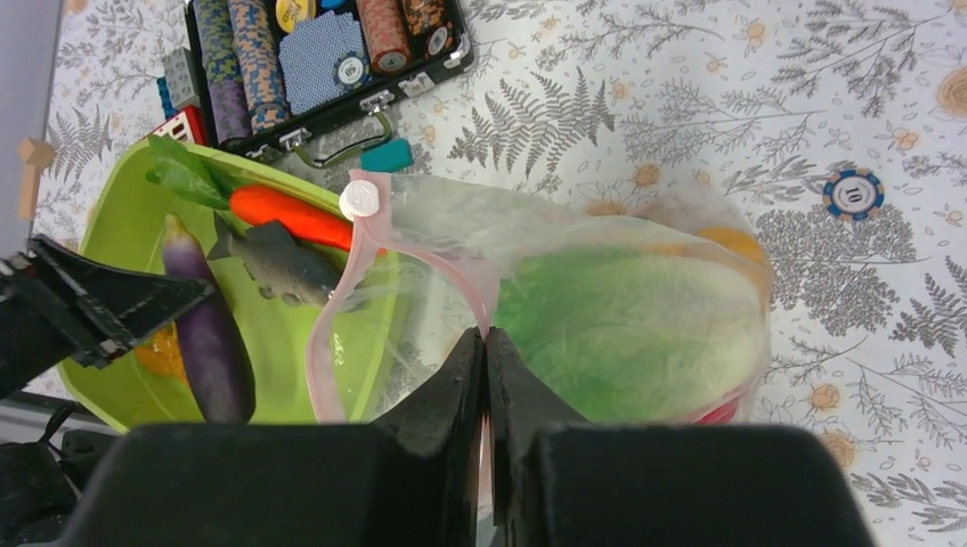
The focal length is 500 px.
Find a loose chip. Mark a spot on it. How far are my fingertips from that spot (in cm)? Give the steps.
Where the fingertips would meet: pixel (485, 339), depth ≈ 14.9 cm
Loose chip: pixel (855, 195), depth ≈ 37.4 cm
Ahead = object depth - fingertip depth = 37.4 - 14.9 = 22.5 cm
Right of the fingertips ≈ 28.3 cm
Down from the fingertips ≈ -8.2 cm
Straight-line distance = √(ahead² + right² + down²) = √(22.5² + 28.3² + (-8.2)²) = 37.1 cm
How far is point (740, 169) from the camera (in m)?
0.402
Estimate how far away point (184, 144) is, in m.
0.470
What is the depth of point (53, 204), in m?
0.634
